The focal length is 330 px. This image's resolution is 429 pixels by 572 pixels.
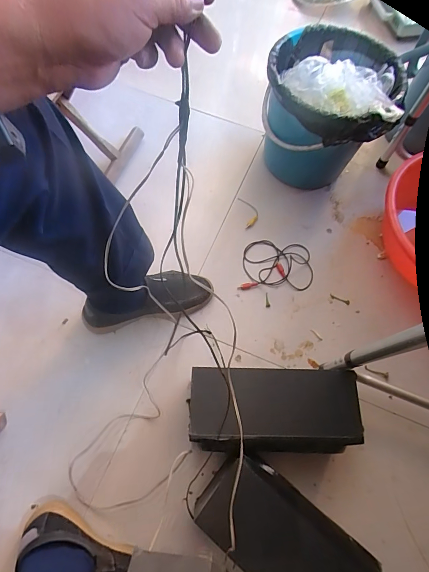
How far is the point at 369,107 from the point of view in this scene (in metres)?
0.591

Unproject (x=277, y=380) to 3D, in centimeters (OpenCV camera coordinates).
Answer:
(10.6, 16.0, 56.0)

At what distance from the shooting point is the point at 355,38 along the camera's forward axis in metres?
0.657

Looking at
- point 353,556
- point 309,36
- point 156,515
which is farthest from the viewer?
point 309,36

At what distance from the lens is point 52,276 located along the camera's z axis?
0.737 m

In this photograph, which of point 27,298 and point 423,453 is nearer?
point 423,453

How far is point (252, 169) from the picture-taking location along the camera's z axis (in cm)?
81.7

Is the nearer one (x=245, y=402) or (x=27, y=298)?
(x=245, y=402)

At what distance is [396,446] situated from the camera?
62.7 centimetres

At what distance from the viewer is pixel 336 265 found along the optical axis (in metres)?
0.757

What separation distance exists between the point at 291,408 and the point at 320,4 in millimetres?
1088

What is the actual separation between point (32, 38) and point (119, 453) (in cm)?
61.4

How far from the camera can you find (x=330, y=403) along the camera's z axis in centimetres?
54.7

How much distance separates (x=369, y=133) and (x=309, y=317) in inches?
14.85

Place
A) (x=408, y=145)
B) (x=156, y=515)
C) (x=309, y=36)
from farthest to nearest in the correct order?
(x=408, y=145)
(x=309, y=36)
(x=156, y=515)

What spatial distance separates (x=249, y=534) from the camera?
0.479 meters

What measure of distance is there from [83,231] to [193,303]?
0.303 metres

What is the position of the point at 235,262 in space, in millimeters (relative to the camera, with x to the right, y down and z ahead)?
(48, -52, 752)

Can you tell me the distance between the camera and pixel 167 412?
646 millimetres

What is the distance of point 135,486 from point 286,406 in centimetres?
30.2

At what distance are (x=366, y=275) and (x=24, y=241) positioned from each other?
66.7cm

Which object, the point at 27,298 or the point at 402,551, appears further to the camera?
the point at 27,298

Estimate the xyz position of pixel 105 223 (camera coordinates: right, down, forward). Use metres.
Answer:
(-0.146, -0.083, 0.446)
